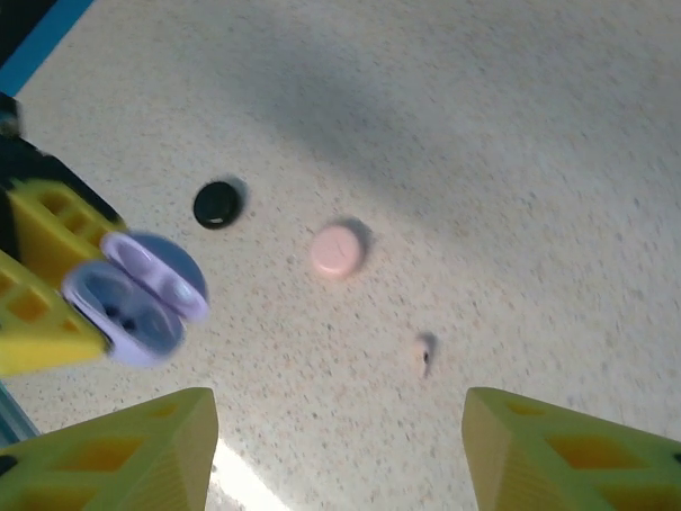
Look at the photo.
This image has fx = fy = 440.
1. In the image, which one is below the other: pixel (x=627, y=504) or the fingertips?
Pixel (x=627, y=504)
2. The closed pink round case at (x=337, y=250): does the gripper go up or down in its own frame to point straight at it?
Down
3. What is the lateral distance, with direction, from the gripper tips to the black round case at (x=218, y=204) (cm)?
Left by 11.3cm
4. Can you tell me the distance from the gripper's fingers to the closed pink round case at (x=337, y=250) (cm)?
29.1cm
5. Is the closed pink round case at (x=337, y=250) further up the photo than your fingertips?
Yes
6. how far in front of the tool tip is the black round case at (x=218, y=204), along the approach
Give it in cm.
33.1cm
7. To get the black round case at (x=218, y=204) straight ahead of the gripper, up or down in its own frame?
Down
